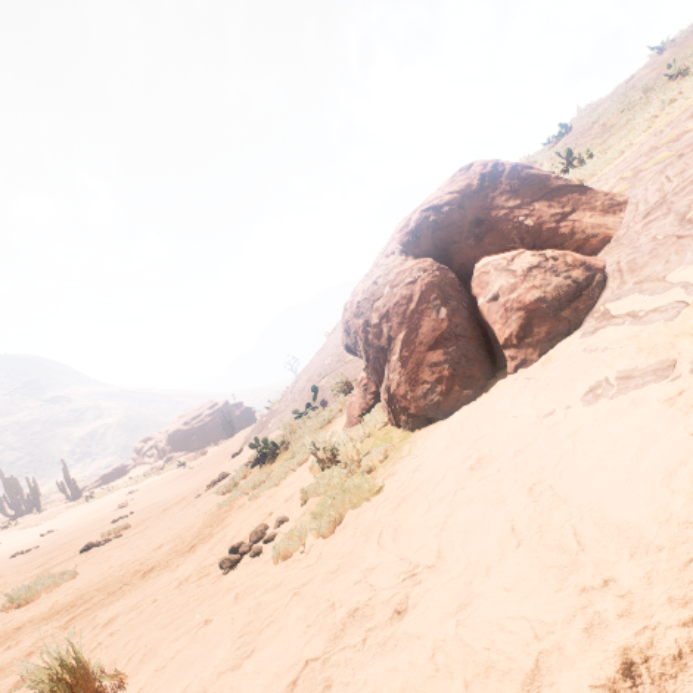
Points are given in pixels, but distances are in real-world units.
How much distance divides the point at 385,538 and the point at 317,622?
0.74 meters

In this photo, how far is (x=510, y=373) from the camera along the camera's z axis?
14.9 ft

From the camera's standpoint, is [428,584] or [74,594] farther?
[74,594]

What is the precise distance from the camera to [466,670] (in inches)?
64.2

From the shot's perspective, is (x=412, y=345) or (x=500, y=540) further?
(x=412, y=345)

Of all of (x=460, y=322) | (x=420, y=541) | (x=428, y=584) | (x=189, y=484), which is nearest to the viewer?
(x=428, y=584)

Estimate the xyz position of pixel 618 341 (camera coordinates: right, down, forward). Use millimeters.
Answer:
(2100, -22, 3614)

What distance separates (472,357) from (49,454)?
92468mm

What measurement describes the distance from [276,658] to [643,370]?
2.86 m

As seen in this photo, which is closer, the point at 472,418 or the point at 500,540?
the point at 500,540

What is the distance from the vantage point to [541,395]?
366 cm

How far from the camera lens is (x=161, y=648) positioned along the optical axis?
3140mm

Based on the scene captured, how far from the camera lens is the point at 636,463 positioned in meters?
2.29

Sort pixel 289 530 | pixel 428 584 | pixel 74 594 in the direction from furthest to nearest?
pixel 74 594 → pixel 289 530 → pixel 428 584

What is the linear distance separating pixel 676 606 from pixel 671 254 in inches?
142

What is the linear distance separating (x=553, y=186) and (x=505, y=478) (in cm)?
443

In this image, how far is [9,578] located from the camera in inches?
361

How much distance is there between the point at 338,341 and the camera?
511 inches

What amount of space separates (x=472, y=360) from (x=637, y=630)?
347 cm

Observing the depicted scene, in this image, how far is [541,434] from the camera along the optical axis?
10.2 feet

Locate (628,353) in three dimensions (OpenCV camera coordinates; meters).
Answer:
(2.06, 0.06, 3.40)

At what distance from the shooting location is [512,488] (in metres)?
2.70

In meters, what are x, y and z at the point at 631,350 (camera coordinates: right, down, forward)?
(2.08, 0.04, 3.41)
